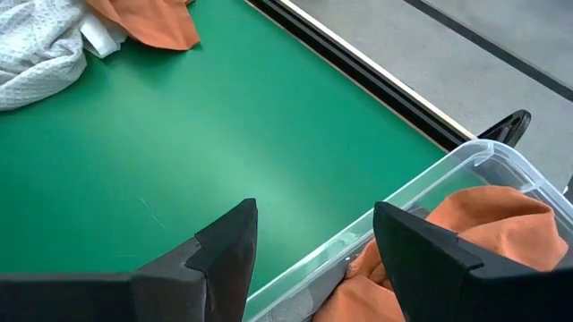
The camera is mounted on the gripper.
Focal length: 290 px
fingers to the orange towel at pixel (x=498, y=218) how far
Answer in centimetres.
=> 19.5
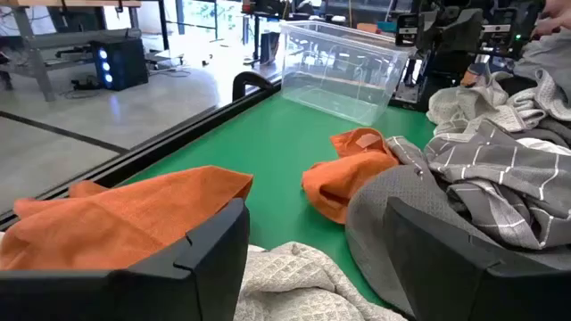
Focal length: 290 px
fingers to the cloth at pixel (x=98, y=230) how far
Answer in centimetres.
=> 15.3
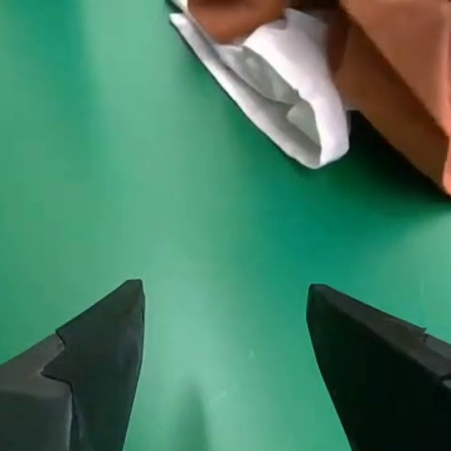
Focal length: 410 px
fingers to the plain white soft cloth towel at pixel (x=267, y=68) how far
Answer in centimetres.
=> 18.2
